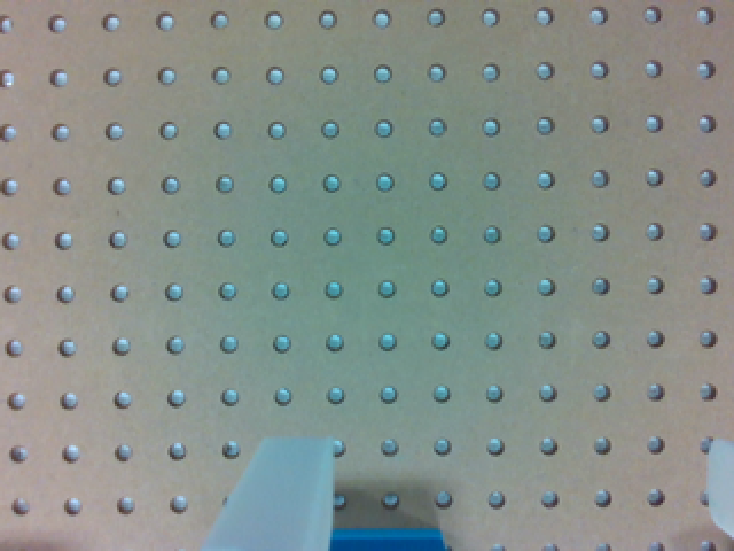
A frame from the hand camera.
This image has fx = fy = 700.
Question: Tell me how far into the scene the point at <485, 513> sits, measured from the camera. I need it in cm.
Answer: 34.0

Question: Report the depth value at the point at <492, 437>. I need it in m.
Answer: 0.339

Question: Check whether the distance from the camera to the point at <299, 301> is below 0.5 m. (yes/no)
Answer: Yes.

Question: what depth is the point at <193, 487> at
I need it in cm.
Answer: 34.0

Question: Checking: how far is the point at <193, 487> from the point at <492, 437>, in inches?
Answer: 5.7

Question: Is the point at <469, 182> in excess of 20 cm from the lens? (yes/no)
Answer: Yes.

